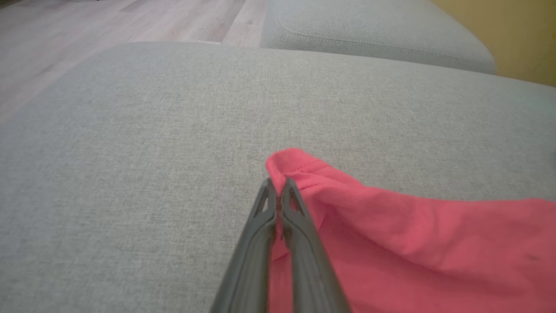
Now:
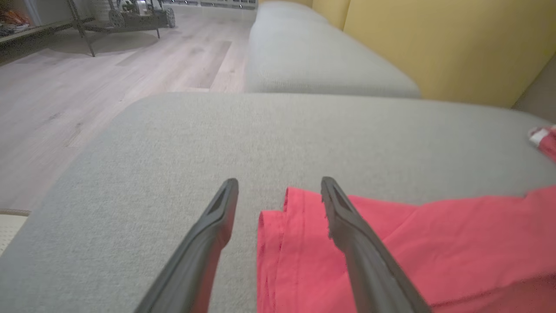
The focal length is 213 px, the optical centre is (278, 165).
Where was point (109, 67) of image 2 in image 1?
[112, 13]
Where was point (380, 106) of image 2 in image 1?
[462, 83]
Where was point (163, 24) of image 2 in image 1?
out of view
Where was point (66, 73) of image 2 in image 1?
[66, 19]
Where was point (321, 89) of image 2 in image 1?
[362, 49]
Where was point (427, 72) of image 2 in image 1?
[509, 37]
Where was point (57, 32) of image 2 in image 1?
out of view
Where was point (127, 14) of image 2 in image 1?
out of view
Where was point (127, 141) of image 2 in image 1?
[41, 124]
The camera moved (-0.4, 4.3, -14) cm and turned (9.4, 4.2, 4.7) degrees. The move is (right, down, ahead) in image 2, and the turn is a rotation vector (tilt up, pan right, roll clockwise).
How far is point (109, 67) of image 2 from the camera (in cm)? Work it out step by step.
In image 1: (112, 13)
Lens distortion: too large to triangulate
Estimated depth ≈ 143.4 cm
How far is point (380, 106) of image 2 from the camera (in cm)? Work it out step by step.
In image 1: (462, 83)
Lens distortion: too large to triangulate
Estimated depth ≈ 42.4 cm
